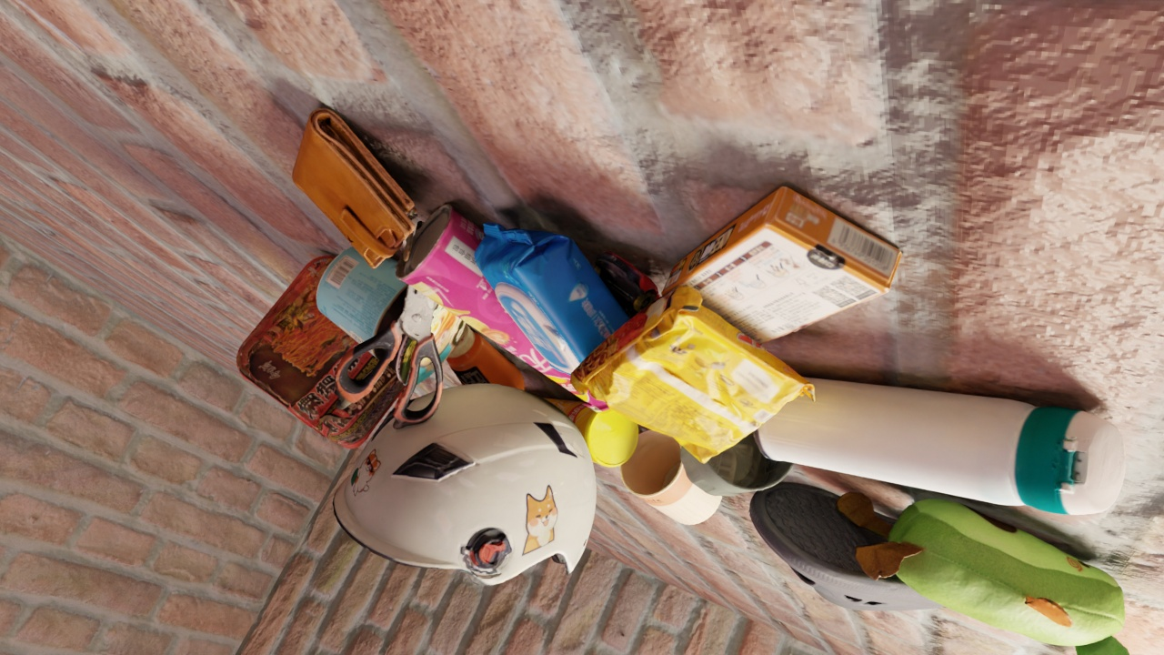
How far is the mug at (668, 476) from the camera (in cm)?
98.6
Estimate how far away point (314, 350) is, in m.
0.859
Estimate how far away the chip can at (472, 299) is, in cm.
67.6
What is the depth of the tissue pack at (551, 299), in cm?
59.8
